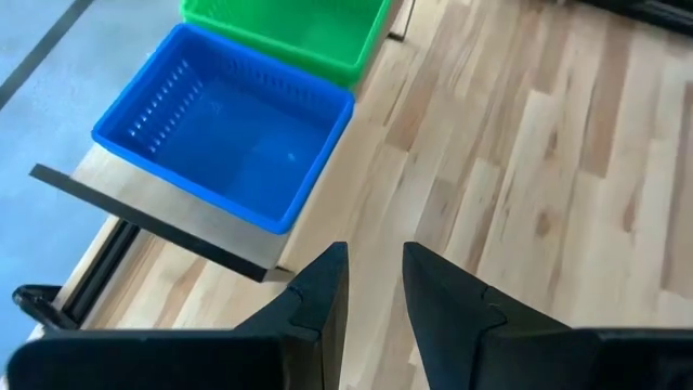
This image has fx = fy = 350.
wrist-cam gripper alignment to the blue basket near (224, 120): 12 centimetres left; 1 centimetre up
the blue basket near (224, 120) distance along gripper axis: 22 centimetres
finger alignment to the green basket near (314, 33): 5 centimetres left; 9 centimetres up
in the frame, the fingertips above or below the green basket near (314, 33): below
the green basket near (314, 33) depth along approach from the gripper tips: 30 centimetres
